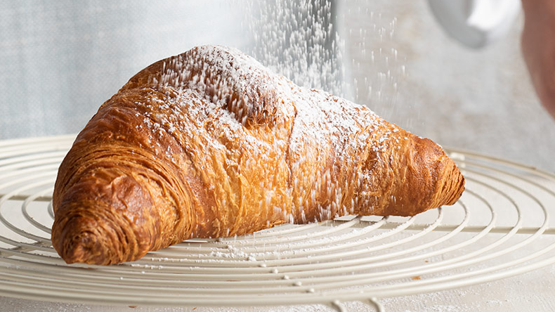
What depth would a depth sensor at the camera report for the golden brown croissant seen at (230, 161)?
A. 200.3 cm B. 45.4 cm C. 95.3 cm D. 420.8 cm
B
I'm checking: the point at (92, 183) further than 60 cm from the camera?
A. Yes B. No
B
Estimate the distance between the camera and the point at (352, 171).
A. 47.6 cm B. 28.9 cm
A
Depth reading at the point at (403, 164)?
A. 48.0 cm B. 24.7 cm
A
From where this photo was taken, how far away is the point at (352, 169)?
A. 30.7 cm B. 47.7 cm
B
